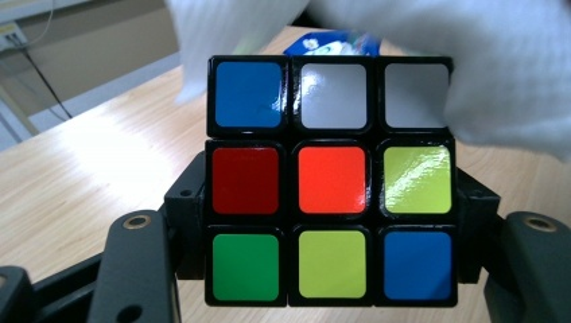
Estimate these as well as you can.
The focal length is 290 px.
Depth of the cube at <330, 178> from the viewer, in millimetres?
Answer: 73
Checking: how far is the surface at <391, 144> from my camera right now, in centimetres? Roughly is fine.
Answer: 7
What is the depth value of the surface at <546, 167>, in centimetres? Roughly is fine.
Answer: 23
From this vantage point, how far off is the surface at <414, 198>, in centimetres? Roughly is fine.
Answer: 7
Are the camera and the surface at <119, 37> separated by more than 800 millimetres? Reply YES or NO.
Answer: YES
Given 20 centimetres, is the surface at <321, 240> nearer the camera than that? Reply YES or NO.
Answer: YES
